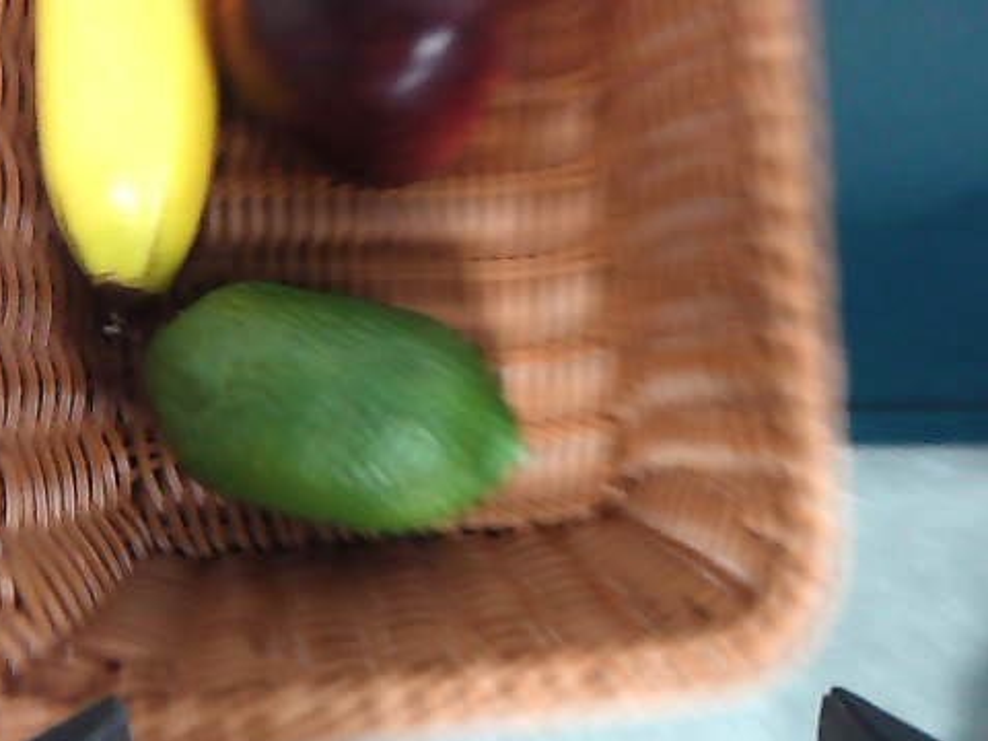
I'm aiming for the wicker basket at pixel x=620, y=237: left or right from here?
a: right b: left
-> a
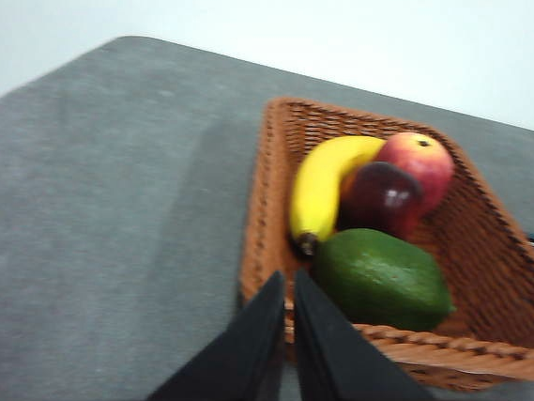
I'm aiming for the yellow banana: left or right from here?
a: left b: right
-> b
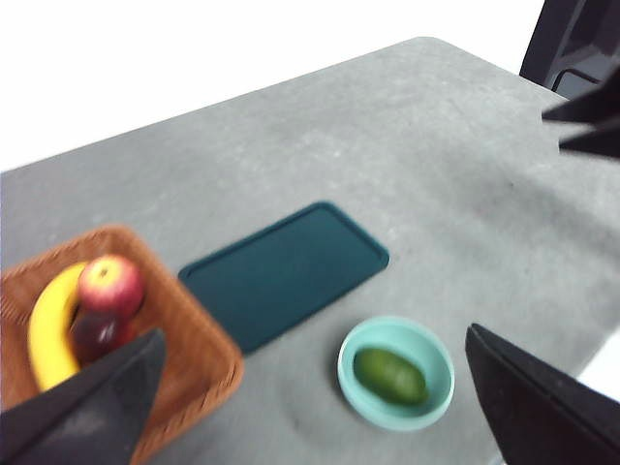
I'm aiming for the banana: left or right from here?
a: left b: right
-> a
